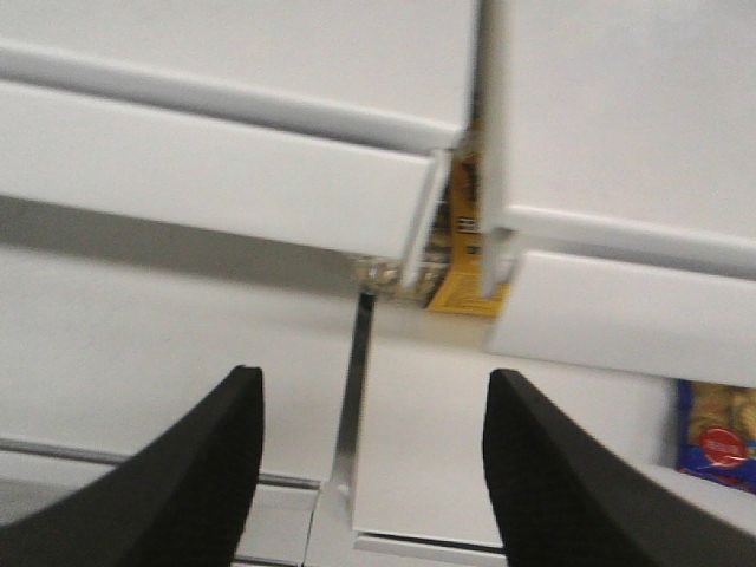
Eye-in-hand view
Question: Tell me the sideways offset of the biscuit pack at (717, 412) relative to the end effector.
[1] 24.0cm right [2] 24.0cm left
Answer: [1] 24.0cm right

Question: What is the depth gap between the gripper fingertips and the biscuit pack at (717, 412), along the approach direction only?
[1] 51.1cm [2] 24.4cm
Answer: [2] 24.4cm

